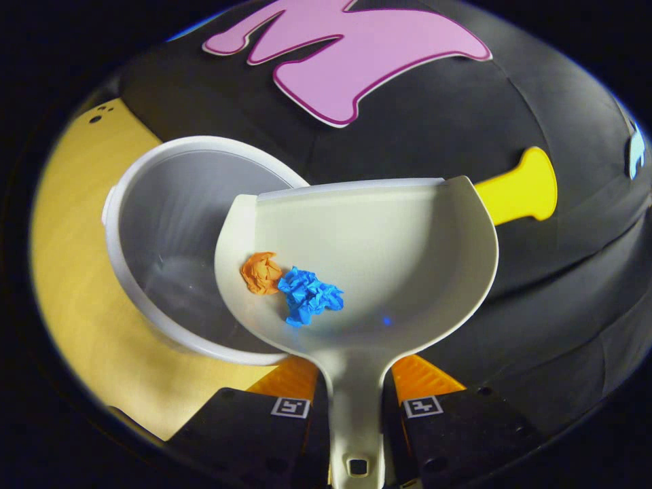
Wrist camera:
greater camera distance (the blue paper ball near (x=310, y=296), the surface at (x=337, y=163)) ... The surface at (x=337, y=163)
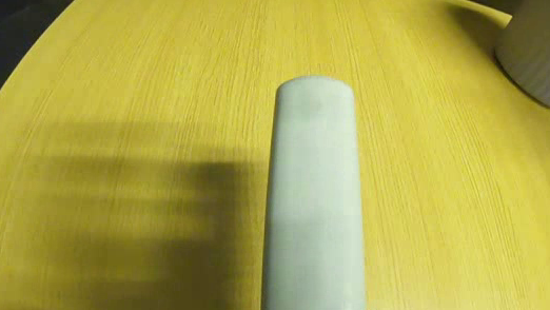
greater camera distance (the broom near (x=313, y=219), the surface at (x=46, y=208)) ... The surface at (x=46, y=208)
